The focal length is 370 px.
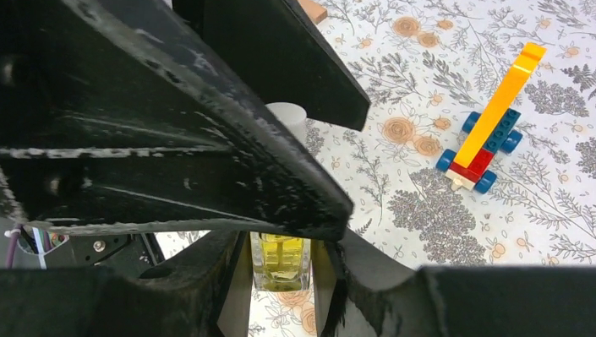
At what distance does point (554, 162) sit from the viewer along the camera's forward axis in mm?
435

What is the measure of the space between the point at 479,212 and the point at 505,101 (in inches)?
5.92

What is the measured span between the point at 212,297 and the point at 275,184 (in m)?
0.029

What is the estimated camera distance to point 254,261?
11.9 centimetres

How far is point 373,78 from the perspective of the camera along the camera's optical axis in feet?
1.695

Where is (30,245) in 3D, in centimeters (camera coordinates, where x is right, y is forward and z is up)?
(-35.6, 47.1, -10.3)

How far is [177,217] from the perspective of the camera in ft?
0.295

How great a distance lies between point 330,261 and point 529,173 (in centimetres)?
43.6

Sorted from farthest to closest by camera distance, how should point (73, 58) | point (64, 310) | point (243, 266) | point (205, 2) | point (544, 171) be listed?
point (544, 171) → point (205, 2) → point (243, 266) → point (73, 58) → point (64, 310)

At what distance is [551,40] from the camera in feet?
1.668

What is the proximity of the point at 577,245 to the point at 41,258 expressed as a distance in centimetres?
63.2

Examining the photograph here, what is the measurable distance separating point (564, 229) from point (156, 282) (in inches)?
18.15

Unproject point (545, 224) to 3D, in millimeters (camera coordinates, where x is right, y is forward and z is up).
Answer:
(270, 407, -61)

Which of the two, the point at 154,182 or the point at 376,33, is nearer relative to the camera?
the point at 154,182

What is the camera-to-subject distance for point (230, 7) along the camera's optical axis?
0.397 feet

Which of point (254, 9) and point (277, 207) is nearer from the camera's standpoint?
point (277, 207)

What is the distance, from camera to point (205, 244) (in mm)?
95

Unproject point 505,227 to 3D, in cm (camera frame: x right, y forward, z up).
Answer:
(22.9, 41.1, -6.5)

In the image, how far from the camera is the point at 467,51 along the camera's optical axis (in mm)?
517

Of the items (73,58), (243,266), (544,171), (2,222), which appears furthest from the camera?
(2,222)

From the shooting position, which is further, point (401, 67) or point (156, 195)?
point (401, 67)

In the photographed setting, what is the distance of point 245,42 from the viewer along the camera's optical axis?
0.127 meters

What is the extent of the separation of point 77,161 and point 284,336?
0.351m
